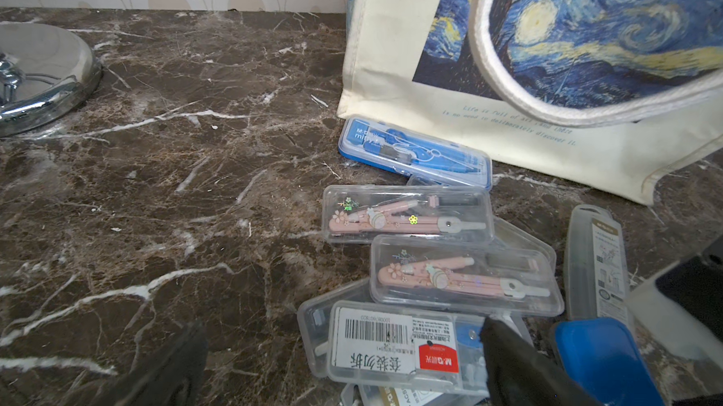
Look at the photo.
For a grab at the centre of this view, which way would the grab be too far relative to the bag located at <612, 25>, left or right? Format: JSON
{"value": "left"}
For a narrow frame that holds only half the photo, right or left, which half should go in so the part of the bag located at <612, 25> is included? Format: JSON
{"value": "right"}
